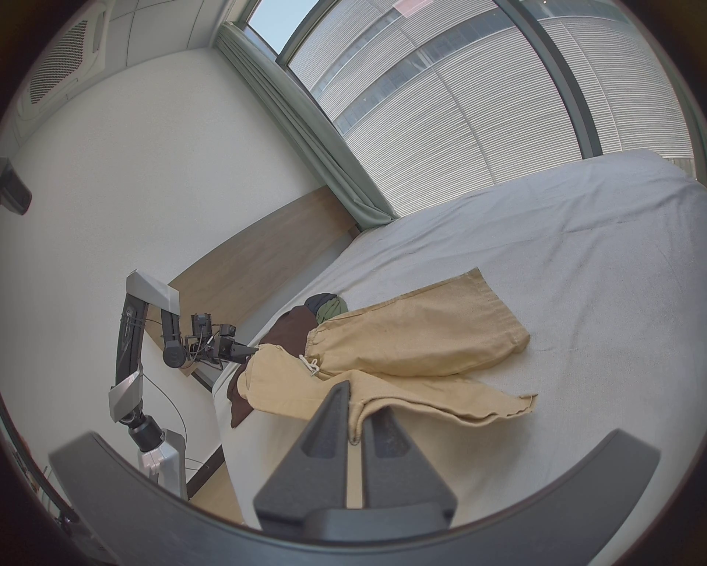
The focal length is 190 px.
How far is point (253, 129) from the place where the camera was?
3.416 ft

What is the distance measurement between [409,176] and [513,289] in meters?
1.108

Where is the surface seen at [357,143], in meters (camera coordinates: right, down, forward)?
(0.031, -0.988, 1.156)

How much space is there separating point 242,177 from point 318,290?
886mm

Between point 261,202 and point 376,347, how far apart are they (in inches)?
45.27

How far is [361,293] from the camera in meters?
0.655

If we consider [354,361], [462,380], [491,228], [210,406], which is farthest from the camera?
[210,406]

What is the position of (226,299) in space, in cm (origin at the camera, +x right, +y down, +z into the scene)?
(-65.4, 7.9, 87.5)

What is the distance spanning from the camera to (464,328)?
0.281 m

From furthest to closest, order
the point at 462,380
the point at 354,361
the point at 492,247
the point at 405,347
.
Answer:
1. the point at 492,247
2. the point at 354,361
3. the point at 405,347
4. the point at 462,380

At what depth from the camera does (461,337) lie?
26.4cm

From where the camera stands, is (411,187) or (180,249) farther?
(411,187)

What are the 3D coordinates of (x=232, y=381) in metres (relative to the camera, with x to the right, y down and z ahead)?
(-0.419, 0.337, 0.553)

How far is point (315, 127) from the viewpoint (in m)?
1.043

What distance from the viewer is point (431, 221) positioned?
85.8 cm

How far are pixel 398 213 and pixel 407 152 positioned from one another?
44.5 centimetres

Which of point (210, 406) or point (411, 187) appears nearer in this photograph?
point (210, 406)

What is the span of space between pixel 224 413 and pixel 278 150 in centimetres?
156.4

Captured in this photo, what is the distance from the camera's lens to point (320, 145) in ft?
3.697

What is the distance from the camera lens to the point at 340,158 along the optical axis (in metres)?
1.143

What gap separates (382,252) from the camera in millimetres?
852

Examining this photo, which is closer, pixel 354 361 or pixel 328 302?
pixel 354 361

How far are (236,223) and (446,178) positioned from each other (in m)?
1.288
